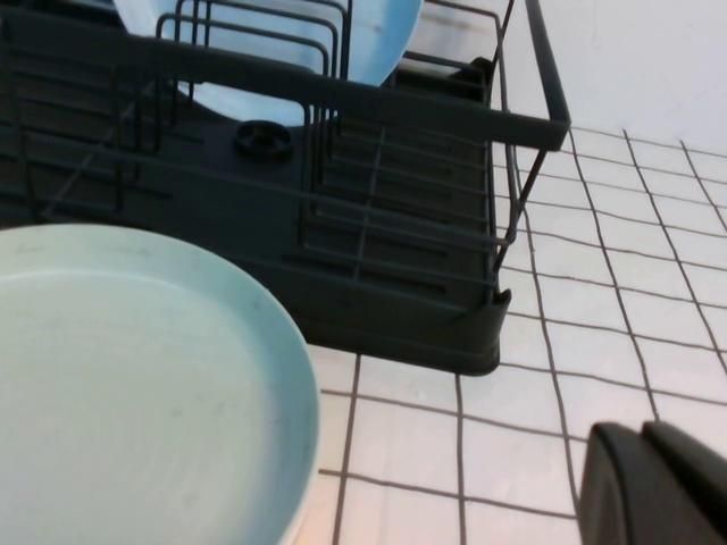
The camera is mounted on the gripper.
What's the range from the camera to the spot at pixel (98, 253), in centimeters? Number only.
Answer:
29.0
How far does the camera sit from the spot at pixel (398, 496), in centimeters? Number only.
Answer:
25.7
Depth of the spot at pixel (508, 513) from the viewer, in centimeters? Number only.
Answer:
25.9
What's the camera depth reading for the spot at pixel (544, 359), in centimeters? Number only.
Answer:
32.1
